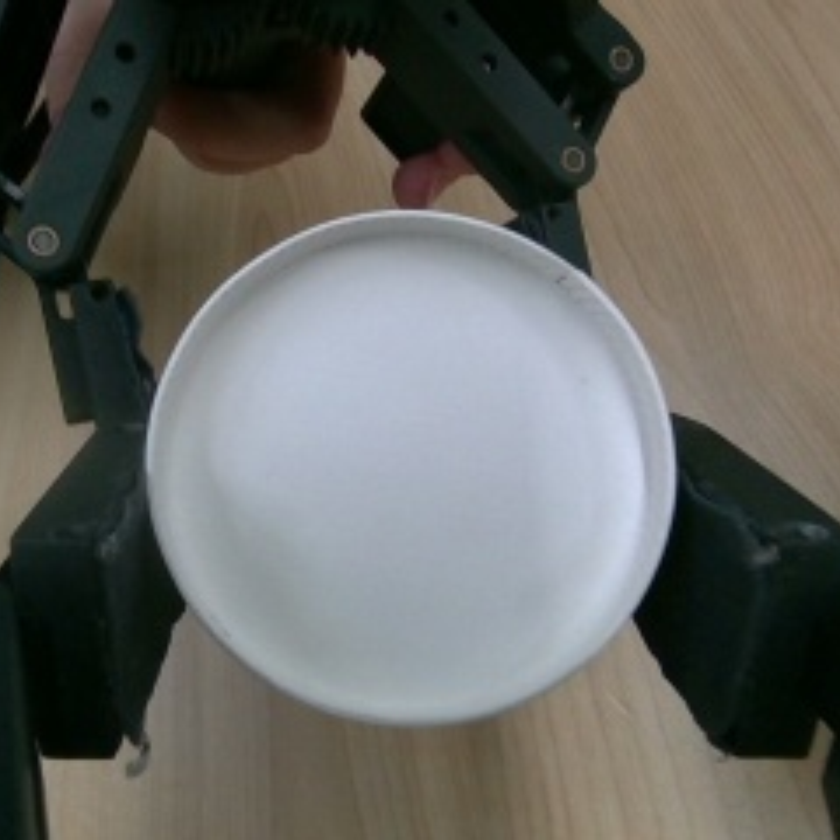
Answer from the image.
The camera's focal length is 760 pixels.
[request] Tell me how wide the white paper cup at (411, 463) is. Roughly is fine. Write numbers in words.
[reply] Fifty-four millimetres.
